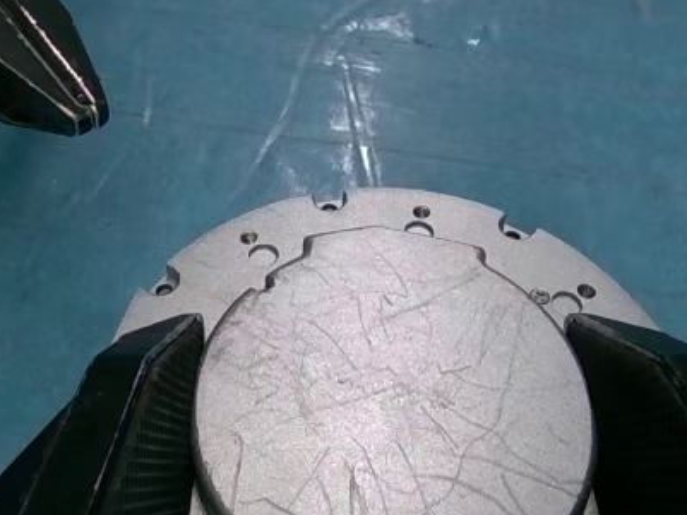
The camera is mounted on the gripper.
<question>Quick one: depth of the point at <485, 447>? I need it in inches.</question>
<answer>3.2</answer>
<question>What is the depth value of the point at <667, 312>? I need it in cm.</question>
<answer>16.2</answer>
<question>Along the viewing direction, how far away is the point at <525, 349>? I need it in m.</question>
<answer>0.093</answer>
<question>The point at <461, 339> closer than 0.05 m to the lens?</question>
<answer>no</answer>
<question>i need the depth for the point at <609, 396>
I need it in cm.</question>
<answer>8.9</answer>
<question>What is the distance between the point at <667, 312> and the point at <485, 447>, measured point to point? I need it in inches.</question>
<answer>3.9</answer>
